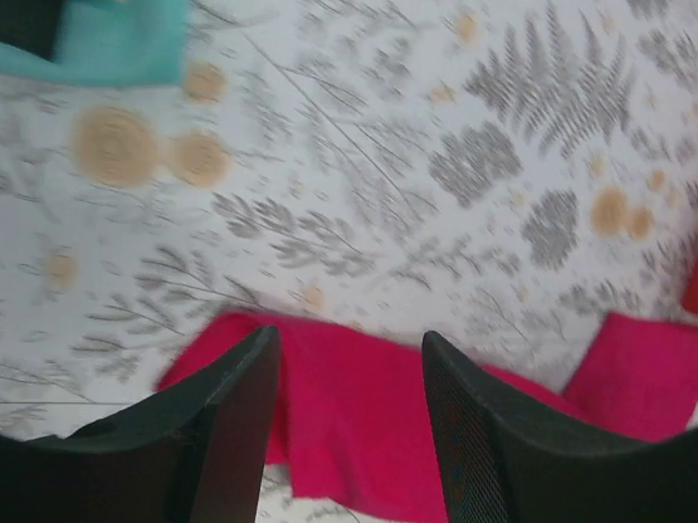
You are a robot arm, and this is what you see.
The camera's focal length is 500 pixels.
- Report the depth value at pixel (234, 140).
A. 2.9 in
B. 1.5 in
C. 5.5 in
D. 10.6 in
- D
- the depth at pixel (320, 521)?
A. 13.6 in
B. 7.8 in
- A
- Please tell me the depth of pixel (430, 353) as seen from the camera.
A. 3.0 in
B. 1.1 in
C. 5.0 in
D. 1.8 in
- C
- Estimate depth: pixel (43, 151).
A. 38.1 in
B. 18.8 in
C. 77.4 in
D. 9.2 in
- D
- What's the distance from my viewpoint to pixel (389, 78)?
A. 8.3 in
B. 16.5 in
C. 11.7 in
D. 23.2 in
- C
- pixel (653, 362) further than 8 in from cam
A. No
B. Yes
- B
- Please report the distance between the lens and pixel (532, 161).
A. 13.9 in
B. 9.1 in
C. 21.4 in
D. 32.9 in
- A
